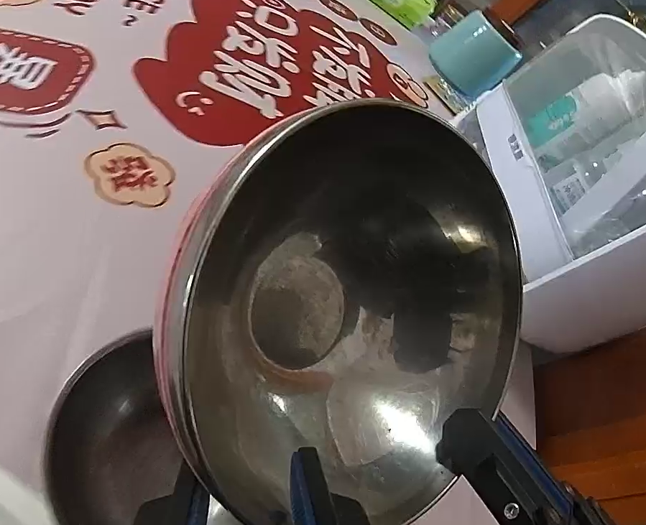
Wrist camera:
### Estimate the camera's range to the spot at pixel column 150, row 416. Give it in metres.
It's 0.161 m away.

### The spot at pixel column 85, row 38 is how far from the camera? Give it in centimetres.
About 29.0 cm from the camera.

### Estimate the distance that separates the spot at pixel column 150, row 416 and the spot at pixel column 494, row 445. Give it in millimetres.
Straight line: 132 mm.

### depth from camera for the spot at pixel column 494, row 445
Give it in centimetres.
I'd say 12.5 cm.

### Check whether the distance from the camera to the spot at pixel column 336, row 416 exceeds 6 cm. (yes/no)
Yes

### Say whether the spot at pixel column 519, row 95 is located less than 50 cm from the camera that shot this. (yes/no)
Yes

